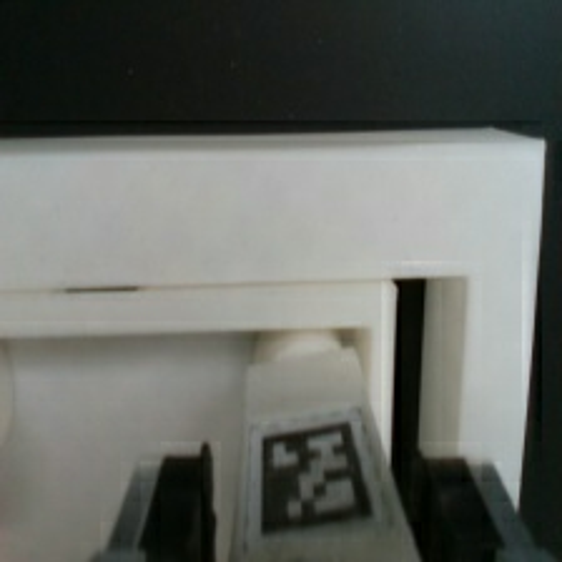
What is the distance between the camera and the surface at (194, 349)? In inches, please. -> 5.1 inches
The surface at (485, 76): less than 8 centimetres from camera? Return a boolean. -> false
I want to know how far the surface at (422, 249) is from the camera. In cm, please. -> 10.4 centimetres
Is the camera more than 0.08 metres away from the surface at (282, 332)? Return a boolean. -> true
